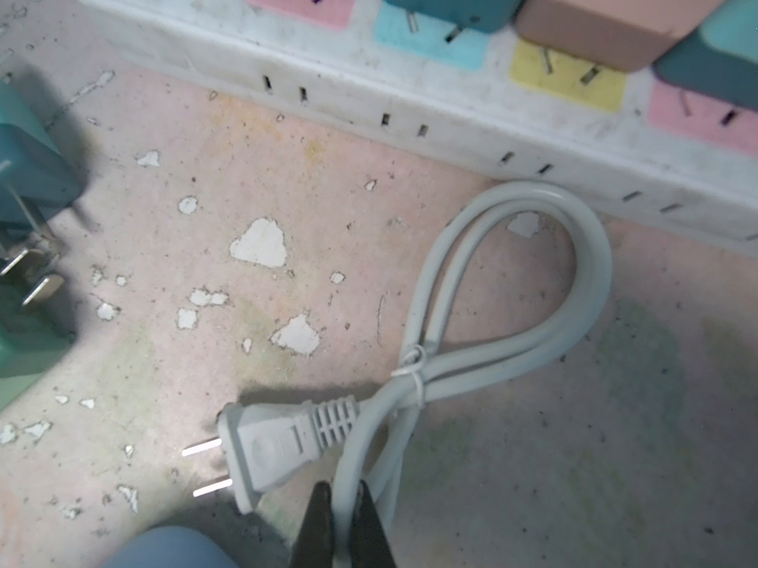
Prompt: If the white power strip @ (507, 131) were pushed farther away from the gripper in the camera view, which side of the gripper would it end up on, left or right? Format: JSON
Response: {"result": "right"}

Prompt: Would a rule saying the gripper must be to the right of the white power strip @ (507, 131), in the camera's view, be satisfied? Format: JSON
Response: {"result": "no"}

